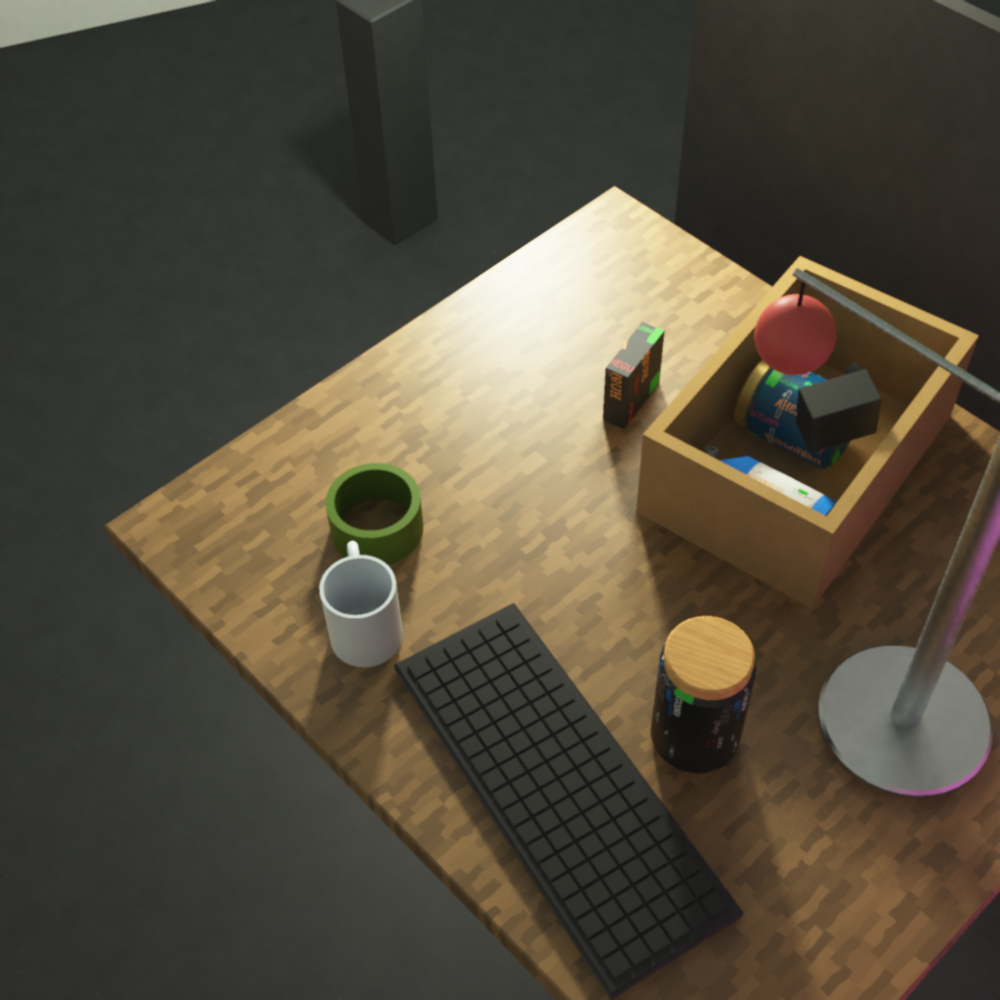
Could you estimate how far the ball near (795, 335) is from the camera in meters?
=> 0.99
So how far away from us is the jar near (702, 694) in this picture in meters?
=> 1.14
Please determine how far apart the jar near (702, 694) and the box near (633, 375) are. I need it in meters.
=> 0.41
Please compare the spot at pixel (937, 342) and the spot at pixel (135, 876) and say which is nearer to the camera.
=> spot at pixel (937, 342)
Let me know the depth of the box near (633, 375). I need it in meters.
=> 1.44
